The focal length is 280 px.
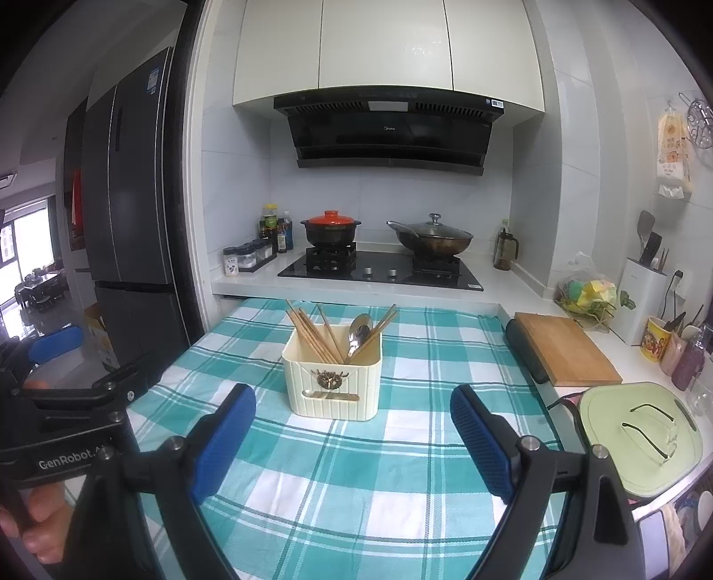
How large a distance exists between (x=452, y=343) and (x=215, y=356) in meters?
0.60

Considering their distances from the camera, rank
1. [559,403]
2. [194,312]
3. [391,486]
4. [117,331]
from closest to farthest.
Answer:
1. [391,486]
2. [559,403]
3. [194,312]
4. [117,331]

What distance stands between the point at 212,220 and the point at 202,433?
3.299 ft

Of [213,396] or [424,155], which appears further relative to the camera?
[424,155]

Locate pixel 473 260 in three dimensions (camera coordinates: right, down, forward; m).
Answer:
(0.599, -0.236, 1.245)

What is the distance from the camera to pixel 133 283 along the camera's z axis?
966mm

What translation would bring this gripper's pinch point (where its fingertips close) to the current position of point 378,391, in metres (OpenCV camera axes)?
(0.043, 0.100, 0.307)

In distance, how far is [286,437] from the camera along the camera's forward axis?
0.41 m

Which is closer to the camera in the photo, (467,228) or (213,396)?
(213,396)

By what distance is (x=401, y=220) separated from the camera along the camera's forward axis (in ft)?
4.21

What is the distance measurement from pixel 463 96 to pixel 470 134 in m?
0.23

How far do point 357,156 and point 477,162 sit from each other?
0.54 m

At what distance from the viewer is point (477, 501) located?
28.5 cm

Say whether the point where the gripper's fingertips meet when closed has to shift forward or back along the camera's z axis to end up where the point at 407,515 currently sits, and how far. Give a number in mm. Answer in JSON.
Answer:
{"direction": "forward", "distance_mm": 153}

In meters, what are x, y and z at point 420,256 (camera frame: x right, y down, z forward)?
(0.272, -0.203, 1.039)

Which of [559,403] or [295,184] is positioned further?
[295,184]

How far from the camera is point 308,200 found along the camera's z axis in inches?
51.63

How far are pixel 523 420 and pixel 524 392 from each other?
3.60 inches

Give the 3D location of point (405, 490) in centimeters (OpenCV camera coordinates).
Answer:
(7.6, 25.7, 32.0)

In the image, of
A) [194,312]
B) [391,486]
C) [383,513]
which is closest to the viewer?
[383,513]

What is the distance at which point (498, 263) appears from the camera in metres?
1.14

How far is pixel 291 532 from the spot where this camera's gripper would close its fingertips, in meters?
0.29

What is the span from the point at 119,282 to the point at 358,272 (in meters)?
1.17

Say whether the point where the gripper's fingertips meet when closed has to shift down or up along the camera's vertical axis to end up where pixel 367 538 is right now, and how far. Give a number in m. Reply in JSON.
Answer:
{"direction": "down", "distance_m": 0.251}

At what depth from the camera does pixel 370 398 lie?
429 mm

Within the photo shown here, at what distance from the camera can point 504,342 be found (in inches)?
26.43

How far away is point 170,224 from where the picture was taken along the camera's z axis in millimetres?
791
